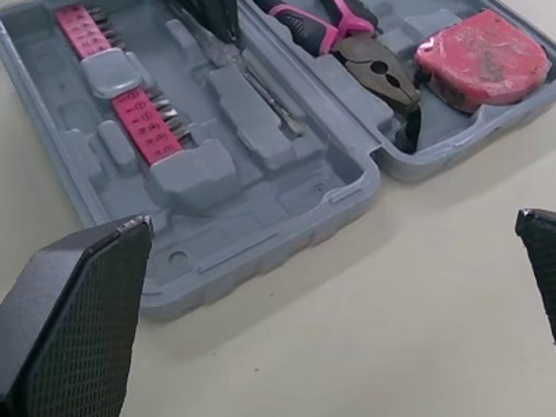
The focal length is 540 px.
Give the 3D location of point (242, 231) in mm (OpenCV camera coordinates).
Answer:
(-15, 9, 231)

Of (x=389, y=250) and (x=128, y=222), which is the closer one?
(x=128, y=222)

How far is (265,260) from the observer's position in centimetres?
21.7

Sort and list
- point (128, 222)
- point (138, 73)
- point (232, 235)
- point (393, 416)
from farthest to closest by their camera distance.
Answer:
point (138, 73) → point (232, 235) → point (393, 416) → point (128, 222)

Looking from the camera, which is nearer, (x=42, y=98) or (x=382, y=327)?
(x=382, y=327)

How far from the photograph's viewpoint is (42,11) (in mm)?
295

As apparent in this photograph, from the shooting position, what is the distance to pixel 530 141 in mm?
269

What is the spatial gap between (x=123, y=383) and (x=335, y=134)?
17.8 centimetres

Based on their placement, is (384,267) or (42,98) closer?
(384,267)

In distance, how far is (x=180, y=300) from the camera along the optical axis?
0.202 metres

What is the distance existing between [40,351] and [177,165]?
18.0cm

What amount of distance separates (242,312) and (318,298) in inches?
1.22

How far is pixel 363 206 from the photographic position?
230 millimetres

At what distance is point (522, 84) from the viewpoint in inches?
10.08

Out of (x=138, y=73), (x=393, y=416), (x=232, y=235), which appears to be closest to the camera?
(x=393, y=416)

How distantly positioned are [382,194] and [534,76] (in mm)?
95

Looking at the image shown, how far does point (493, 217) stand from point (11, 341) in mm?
222

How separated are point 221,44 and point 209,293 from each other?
13.9 centimetres

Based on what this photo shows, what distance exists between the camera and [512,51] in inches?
10.66

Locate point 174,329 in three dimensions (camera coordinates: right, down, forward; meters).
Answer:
(-0.040, 0.047, 0.213)

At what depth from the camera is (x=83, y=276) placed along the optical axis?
0.073 meters

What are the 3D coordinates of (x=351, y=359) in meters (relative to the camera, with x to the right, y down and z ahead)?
(0.028, 0.057, 0.209)

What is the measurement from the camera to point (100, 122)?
0.854ft
